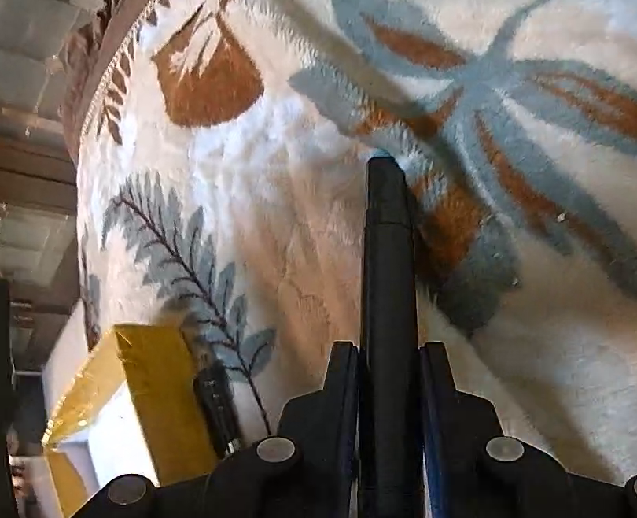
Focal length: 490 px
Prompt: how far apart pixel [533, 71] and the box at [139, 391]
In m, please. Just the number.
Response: 0.212

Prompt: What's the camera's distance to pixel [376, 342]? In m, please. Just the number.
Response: 0.117

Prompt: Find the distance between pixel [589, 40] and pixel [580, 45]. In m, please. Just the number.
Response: 0.003

